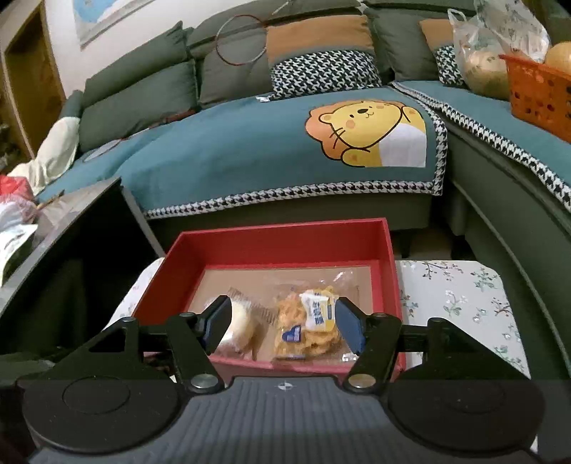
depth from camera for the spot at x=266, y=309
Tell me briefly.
Looks like 13 inches.
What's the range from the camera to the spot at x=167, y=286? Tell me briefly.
Approximately 13 inches.
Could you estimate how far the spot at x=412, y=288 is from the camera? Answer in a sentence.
It's about 12 inches away.
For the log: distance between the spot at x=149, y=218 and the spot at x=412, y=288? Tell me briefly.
Approximately 23 inches.
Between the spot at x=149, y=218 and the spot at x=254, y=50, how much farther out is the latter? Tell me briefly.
Close to 9 inches.
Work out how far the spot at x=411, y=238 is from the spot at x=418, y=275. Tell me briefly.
Best guess: 14 inches.
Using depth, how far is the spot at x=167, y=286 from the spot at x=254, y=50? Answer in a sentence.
It's about 37 inches.
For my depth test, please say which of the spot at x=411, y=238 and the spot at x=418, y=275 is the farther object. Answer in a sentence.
The spot at x=411, y=238, it's more distant.
